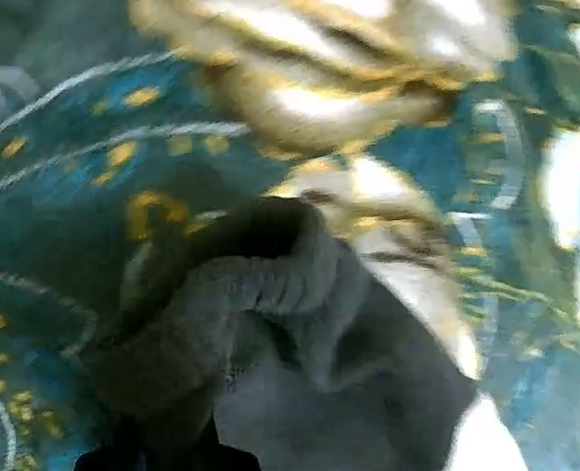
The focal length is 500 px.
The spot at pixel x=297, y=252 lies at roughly 4.7 inches from the camera.
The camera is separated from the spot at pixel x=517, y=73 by 7.2 inches.
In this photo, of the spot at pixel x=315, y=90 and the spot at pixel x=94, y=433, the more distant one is the spot at pixel x=315, y=90.
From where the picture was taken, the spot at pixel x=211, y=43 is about 5.0 inches away.
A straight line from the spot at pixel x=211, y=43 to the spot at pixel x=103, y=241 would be 2.4 inches long.
